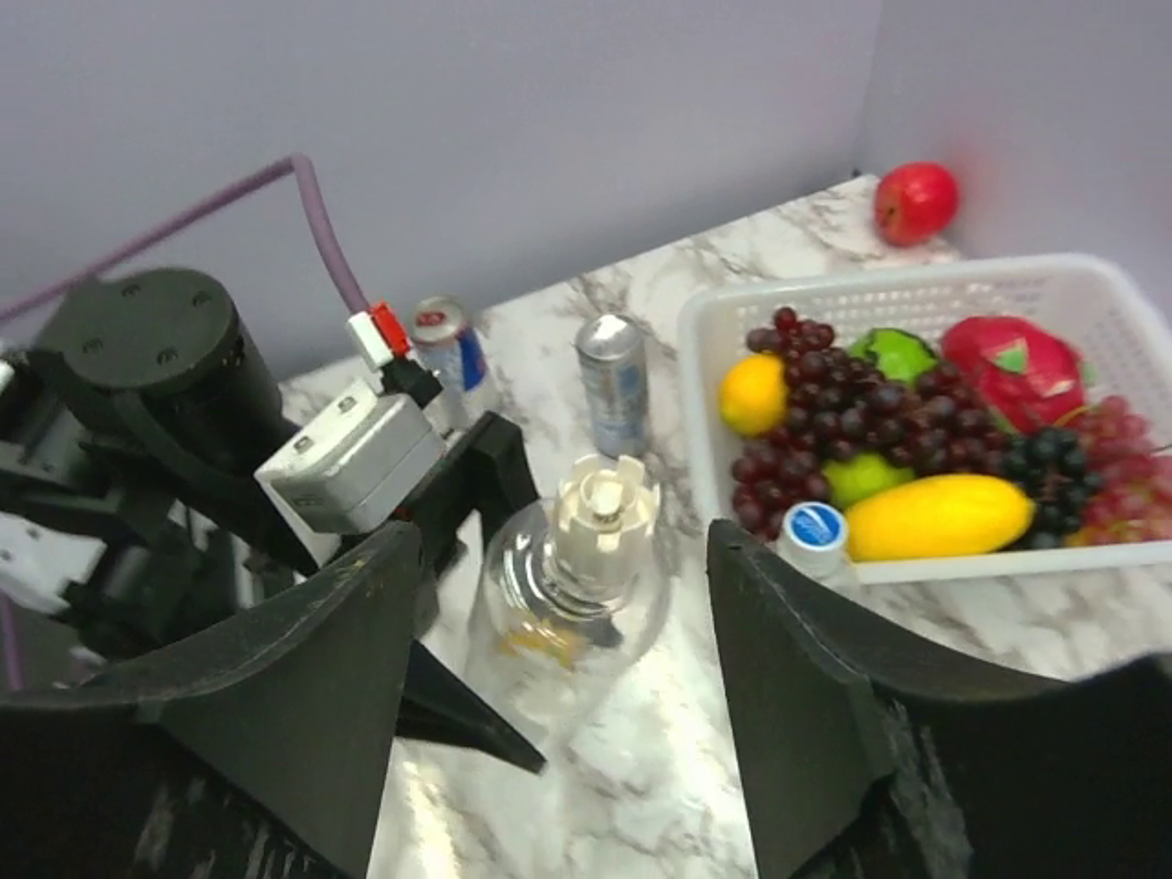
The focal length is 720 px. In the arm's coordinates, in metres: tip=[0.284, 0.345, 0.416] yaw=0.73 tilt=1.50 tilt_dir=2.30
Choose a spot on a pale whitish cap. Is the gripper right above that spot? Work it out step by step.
Pale whitish cap: pixel (603, 508)
Where the gripper would land: (624, 829)
Error right in the image ≈ 0.006 m (as if seen from straight overhead; perspective puts the point's pixel left of the landing spot)
Error up in the image ≈ 0.037 m
Image right, in the arm's axes = (cos(yaw), sin(yaw)) = (cos(0.73), sin(0.73)) = (0.745, 0.667)
Image up, in the arm's axes = (-sin(yaw), cos(yaw)) = (-0.667, 0.745)
Move = error right × image right + error up × image up = 0.006 × (0.745, 0.667) + 0.037 × (-0.667, 0.745) = (-0.020, 0.032) m
Goal = tip + move = (0.284, 0.345) + (-0.020, 0.032) = (0.264, 0.377) m
Distance to move = √((-0.020)² + 0.032²) = 0.038 m
Lined up (within 0.02 m)? 0.038 ≥ 0.02, so no
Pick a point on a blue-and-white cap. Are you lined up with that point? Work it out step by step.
Blue-and-white cap: pixel (812, 530)
Where the gripper would land: (624, 829)
Error right in the image ≈ 0.103 m
Error up in the image ≈ 0.100 m
Image right, in the arm's axes = (cos(yaw), sin(yaw)) = (cos(0.73), sin(0.73)) = (0.745, 0.667)
Image up, in the arm's axes = (-sin(yaw), cos(yaw)) = (-0.667, 0.745)
Move = error right × image right + error up × image up = 0.103 × (0.745, 0.667) + 0.100 × (-0.667, 0.745) = (0.010, 0.143) m
Goal = tip + move = (0.284, 0.345) + (0.010, 0.143) = (0.294, 0.488) m
Distance to move = √(0.010² + 0.143²) = 0.143 m
Lined up (within 0.02 m)? 0.143 ≥ 0.02, so no
